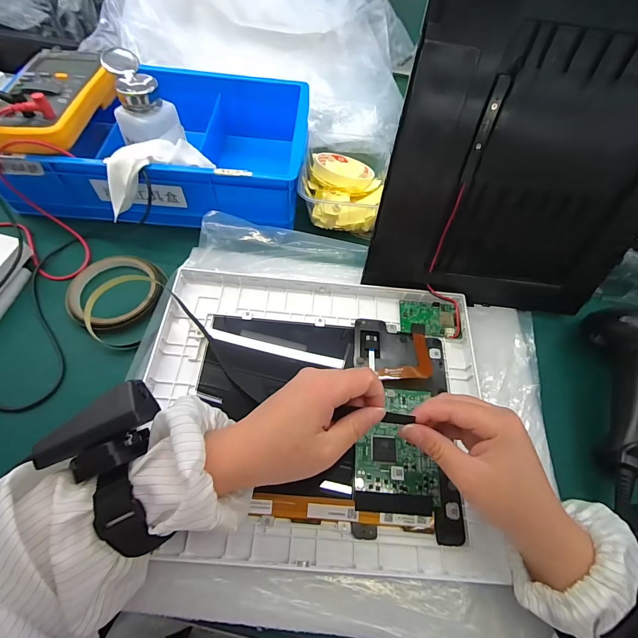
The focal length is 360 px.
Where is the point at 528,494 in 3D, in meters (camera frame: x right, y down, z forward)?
(0.125, 0.105, 0.214)

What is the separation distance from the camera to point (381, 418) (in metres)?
0.247

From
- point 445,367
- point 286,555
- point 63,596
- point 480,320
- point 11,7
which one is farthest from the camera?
point 11,7

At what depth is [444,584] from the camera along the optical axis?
0.893 ft

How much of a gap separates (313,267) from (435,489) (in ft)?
0.829

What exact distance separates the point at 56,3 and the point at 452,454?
2.700 feet

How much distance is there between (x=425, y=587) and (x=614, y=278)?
0.392 m

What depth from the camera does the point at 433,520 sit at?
28.4cm

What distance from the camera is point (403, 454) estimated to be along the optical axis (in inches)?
12.03

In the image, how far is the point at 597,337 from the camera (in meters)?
0.389

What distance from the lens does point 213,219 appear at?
1.287ft

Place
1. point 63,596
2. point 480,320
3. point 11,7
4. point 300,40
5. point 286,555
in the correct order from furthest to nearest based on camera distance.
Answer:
1. point 300,40
2. point 11,7
3. point 480,320
4. point 286,555
5. point 63,596

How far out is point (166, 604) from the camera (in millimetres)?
248

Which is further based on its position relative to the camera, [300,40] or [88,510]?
[300,40]

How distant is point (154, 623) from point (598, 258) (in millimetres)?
632

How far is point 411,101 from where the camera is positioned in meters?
0.261

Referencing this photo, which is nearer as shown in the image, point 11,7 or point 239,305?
point 239,305

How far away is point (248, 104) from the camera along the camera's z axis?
48.9cm

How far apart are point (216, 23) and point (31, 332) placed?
1.963ft

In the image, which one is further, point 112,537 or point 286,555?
point 286,555

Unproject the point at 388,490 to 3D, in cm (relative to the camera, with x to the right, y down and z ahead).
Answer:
(5.7, 13.9, 29.0)

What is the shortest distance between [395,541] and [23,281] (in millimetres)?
448

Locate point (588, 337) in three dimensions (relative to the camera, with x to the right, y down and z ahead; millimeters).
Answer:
(297, 21, 395)
